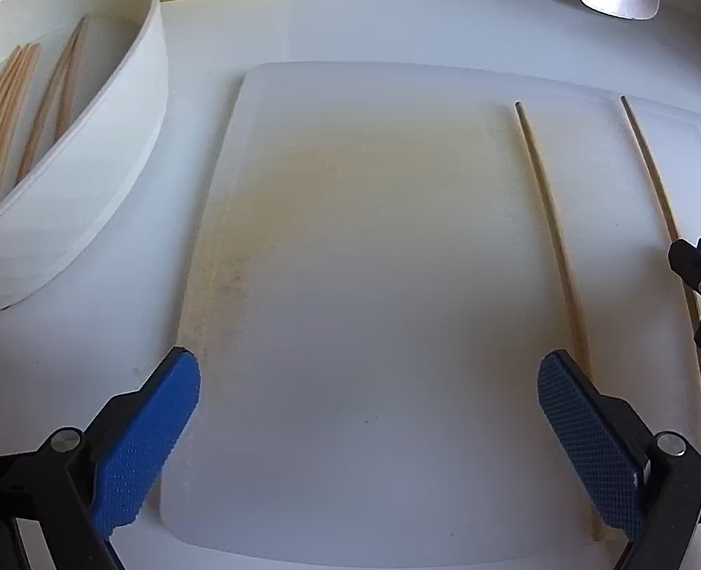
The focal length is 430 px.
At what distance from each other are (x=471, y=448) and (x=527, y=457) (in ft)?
0.083

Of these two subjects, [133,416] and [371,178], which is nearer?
[133,416]

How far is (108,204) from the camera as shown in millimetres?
201

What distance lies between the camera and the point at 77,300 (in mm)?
205

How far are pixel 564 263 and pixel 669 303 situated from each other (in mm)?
70

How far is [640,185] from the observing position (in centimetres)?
21.3

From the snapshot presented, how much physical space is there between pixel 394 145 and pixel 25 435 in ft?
0.867

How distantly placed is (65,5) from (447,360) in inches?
15.87

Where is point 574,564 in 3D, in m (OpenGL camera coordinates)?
(0.096, -0.129, -0.144)

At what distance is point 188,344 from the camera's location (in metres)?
0.185

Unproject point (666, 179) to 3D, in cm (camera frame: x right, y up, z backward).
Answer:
(20.3, 6.1, -21.5)

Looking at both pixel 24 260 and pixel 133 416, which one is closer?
pixel 133 416

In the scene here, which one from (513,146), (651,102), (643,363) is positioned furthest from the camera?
(651,102)

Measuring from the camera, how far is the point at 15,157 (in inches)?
8.47

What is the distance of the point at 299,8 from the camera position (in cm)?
29.5

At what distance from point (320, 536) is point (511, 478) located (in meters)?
0.082

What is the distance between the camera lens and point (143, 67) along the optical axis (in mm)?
180

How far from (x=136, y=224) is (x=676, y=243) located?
0.300m

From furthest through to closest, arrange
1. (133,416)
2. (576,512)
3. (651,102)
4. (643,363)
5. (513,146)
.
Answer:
(651,102) > (513,146) > (643,363) > (576,512) > (133,416)

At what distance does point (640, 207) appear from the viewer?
8.14 inches

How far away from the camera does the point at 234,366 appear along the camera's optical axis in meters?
0.182

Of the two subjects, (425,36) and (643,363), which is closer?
(643,363)

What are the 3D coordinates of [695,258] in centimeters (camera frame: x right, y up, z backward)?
(17.2, 0.7, -16.5)
